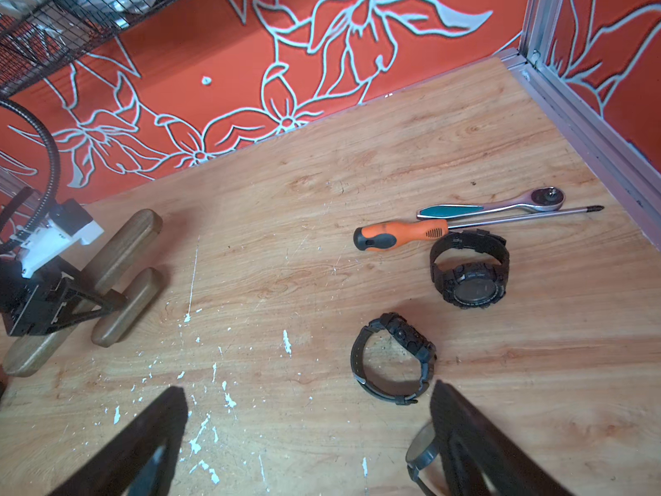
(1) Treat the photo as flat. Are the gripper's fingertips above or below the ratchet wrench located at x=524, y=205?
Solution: The gripper's fingertips appear below the ratchet wrench located at x=524, y=205 in the photo.
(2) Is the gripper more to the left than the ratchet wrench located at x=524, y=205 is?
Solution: yes
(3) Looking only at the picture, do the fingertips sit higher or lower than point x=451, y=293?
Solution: In the picture, the fingertips appear lower than point x=451, y=293.
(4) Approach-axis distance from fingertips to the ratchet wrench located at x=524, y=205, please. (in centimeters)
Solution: About 24.0 centimeters along the axis.
